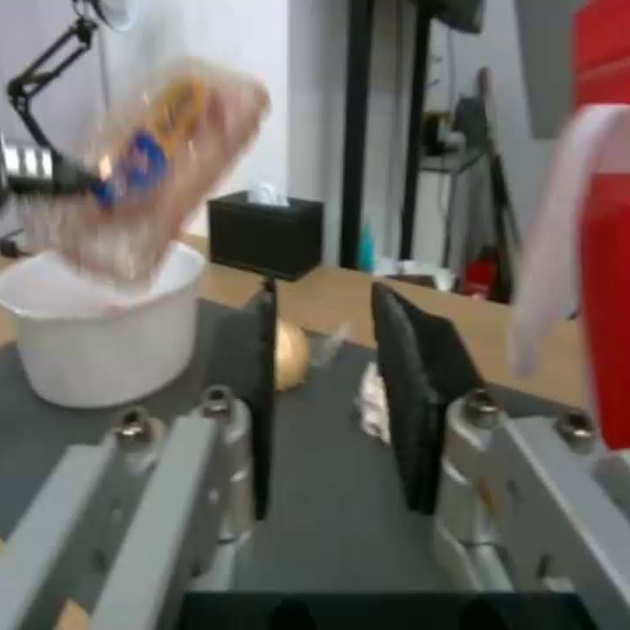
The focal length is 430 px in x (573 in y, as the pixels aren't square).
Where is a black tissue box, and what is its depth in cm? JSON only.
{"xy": [268, 239], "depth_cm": 83.6}
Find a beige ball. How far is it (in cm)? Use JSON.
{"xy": [291, 344], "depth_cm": 49.0}
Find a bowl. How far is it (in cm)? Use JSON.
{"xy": [101, 344], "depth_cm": 42.6}
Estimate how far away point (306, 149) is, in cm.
97.9
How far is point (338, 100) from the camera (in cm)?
105.3
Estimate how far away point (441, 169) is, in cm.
176.5
